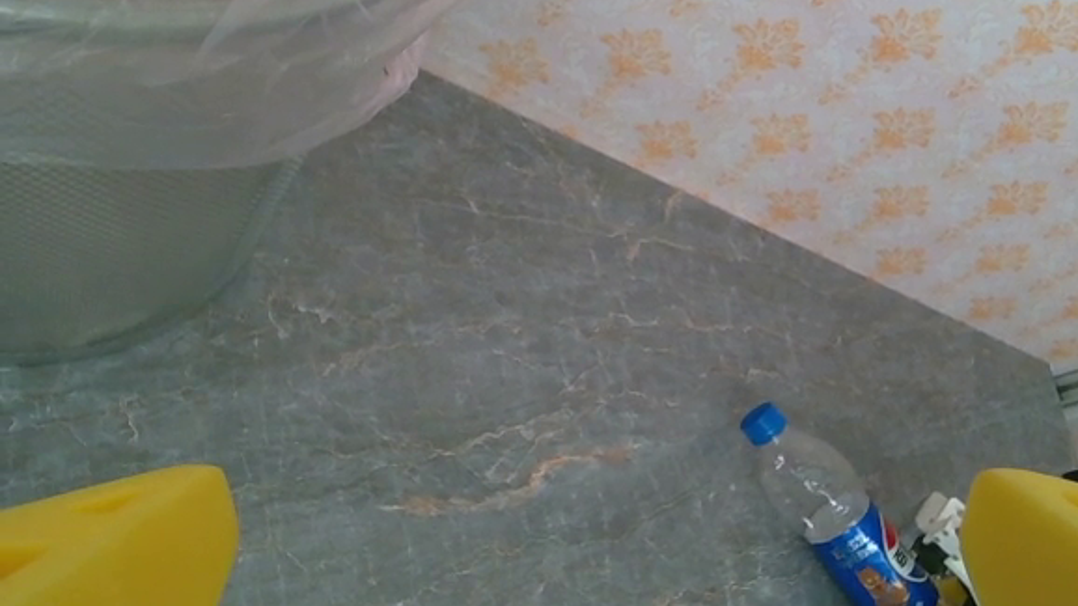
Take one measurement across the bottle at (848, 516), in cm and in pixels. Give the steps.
Physical span: about 5.2 cm
Opposite edges: (810, 543), (870, 501)
Span in the image = sqrt((870 - 810)^2 + (543 - 501)^2) = 73 px
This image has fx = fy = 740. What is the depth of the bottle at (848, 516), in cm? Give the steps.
Distance = focal length * physical span / span in the image = 740 * 5.2 / 73 = 52.7 cm
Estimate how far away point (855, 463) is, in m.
0.61
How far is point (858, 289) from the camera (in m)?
0.73
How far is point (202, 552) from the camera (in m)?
0.09
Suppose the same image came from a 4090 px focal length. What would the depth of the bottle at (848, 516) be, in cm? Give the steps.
Distance = focal length * physical span / span in the image = 4090 * 5.2 / 73 = 291.3 cm
